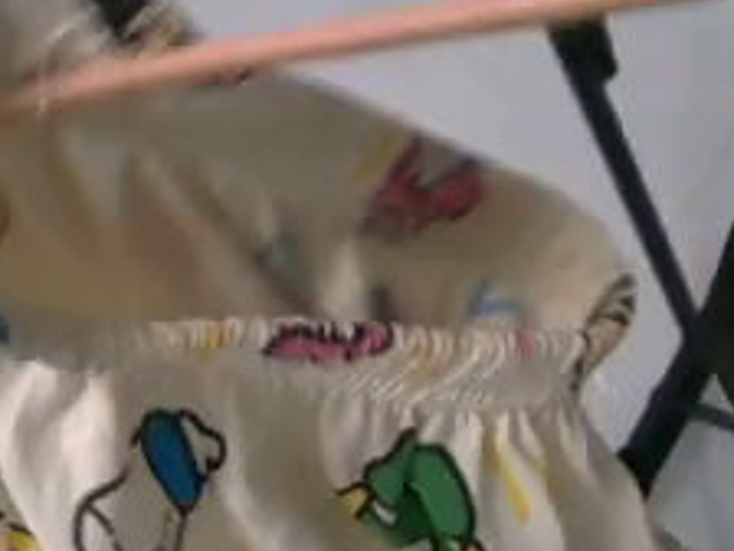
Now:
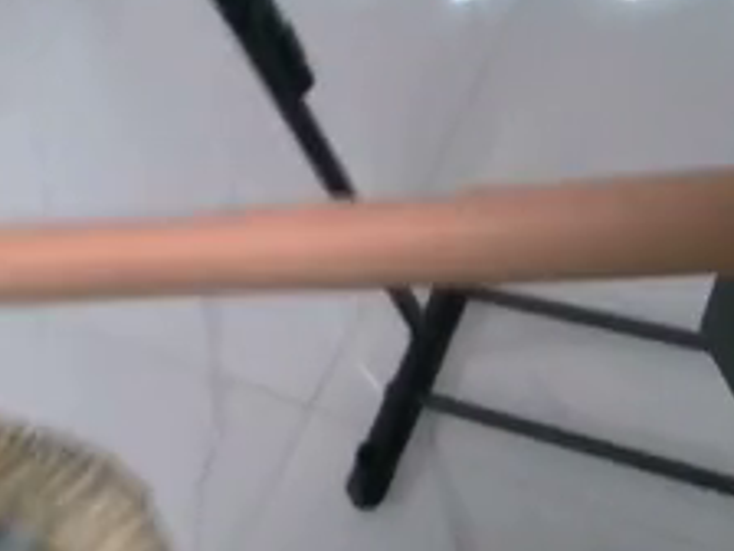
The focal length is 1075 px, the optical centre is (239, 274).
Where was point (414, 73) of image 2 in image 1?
[697, 69]
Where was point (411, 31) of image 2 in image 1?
[696, 23]
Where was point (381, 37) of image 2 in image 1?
[662, 29]
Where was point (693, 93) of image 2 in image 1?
out of view
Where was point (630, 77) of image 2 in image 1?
out of view
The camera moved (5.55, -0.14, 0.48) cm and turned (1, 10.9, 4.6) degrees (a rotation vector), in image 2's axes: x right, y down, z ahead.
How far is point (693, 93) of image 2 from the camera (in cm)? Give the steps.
Match in image 1: out of view, so can't triangulate
Estimated depth ≈ 122.8 cm
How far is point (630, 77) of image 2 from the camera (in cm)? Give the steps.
Match in image 1: out of view, so can't triangulate
Estimated depth ≈ 126.9 cm
